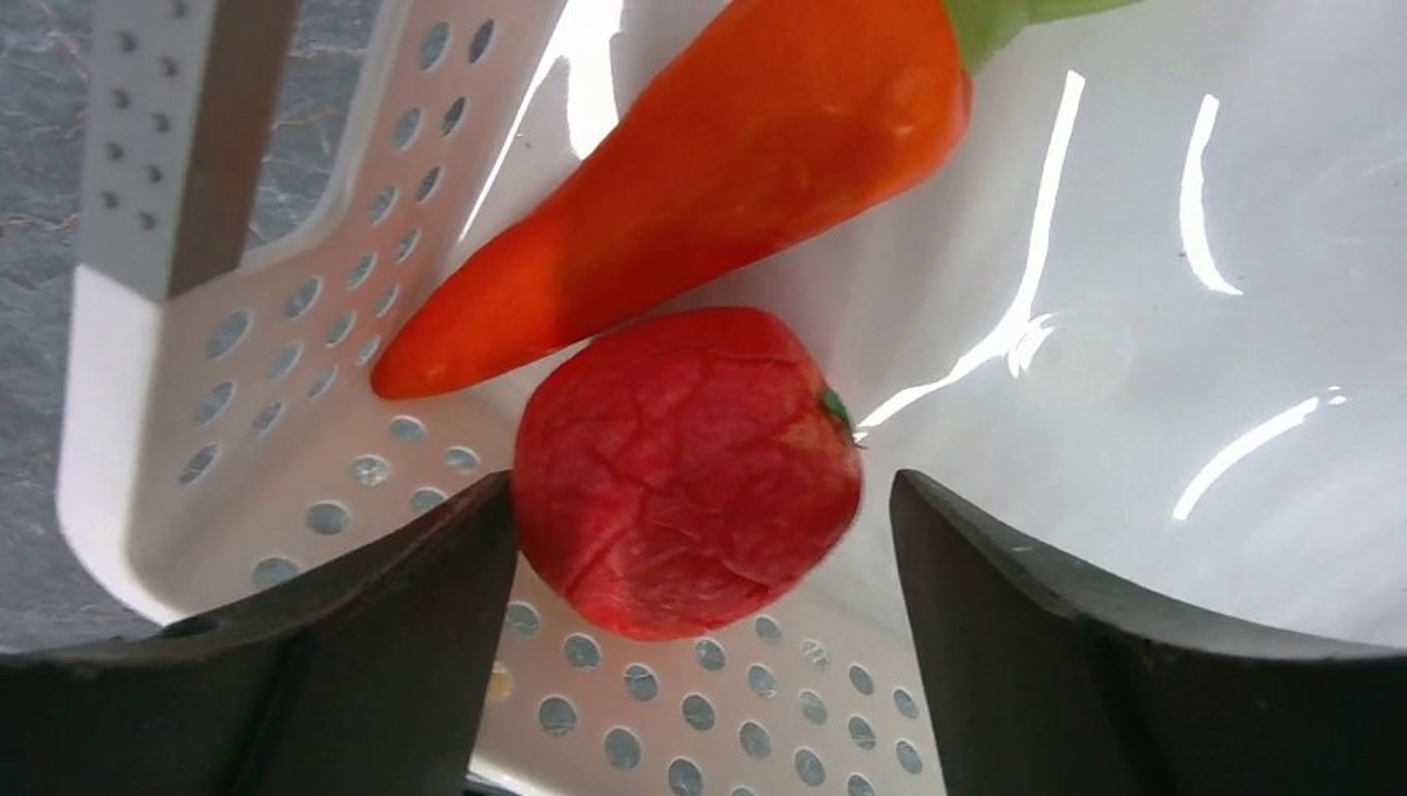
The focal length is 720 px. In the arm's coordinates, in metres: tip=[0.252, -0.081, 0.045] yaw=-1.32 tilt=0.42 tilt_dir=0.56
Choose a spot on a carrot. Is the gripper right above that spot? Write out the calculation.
Carrot: pixel (798, 116)
Spot straight below the gripper: (705, 489)
Offset right in the image ≈ 0.016 m
Offset up in the image ≈ 0.073 m
Image right, in the arm's axes = (cos(yaw), sin(yaw)) = (cos(-1.32), sin(-1.32)) = (0.248, -0.969)
Image up, in the arm's axes = (-sin(yaw), cos(yaw)) = (0.969, 0.248)
Move = offset right × image right + offset up × image up = 0.016 × (0.248, -0.969) + 0.073 × (0.969, 0.248) = (0.075, 0.003) m
New position = tip + move = (0.252, -0.081) + (0.075, 0.003) = (0.327, -0.078) m
Distance to move = √(0.075² + 0.003²) = 0.075 m
Lined up (within 0.02 m)? 0.075 ≥ 0.02, so no
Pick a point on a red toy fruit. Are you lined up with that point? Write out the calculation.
Red toy fruit: pixel (686, 468)
Spot straight below the gripper: (705, 489)
Offset right in the image ≈ 0.000 m
Offset up in the image ≈ 0.022 m
Image right, in the arm's axes = (cos(yaw), sin(yaw)) = (cos(-1.32), sin(-1.32)) = (0.248, -0.969)
Image up, in the arm's axes = (-sin(yaw), cos(yaw)) = (0.969, 0.248)
Move = offset right × image right + offset up × image up = 0.000 × (0.248, -0.969) + 0.022 × (0.969, 0.248) = (0.021, 0.005) m
New position = tip + move = (0.252, -0.081) + (0.021, 0.005) = (0.273, -0.076) m
Distance to move = √(0.021² + 0.005²) = 0.022 m
Lined up (within 0.02 m)? 0.022 ≥ 0.02, so no
